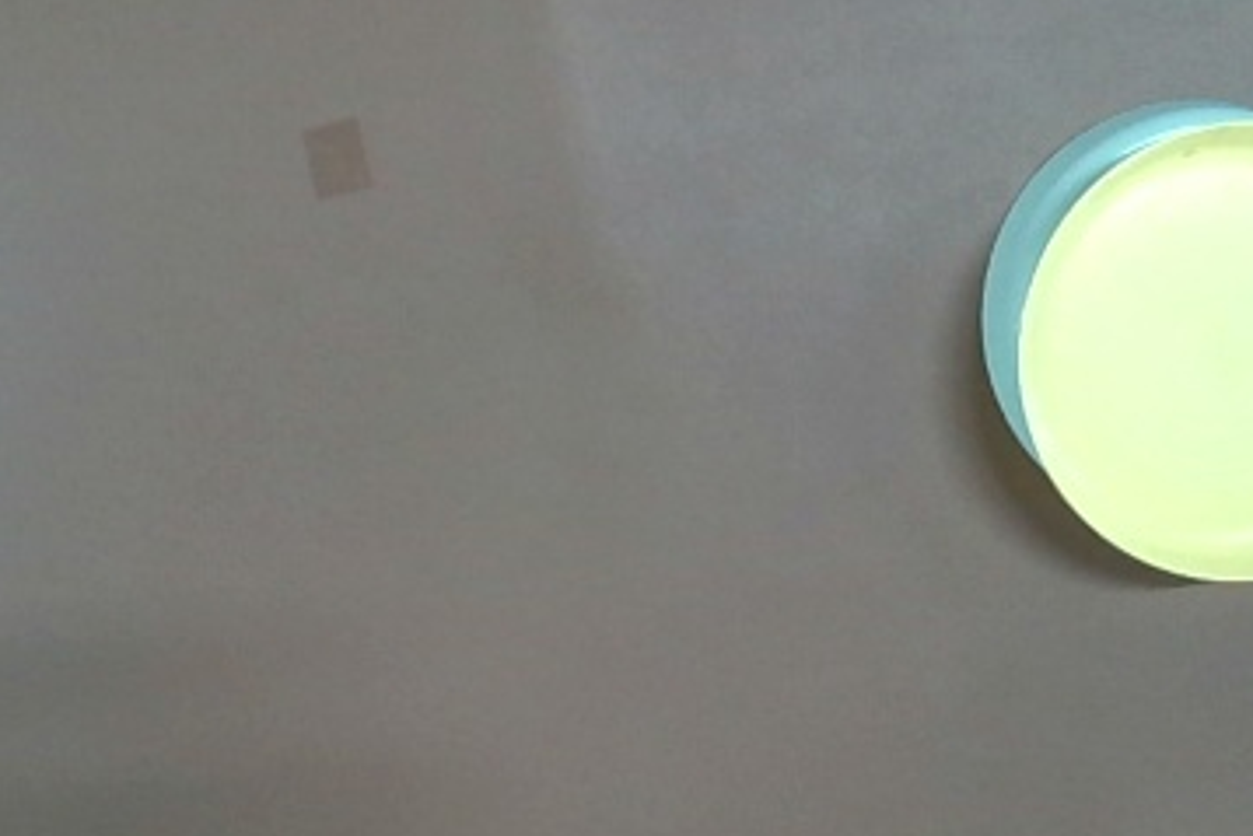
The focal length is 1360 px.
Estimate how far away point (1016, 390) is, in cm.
55.7
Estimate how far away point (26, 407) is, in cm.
56.8
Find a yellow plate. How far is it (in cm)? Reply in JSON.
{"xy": [1244, 316], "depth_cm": 56.0}
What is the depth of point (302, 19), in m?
0.560
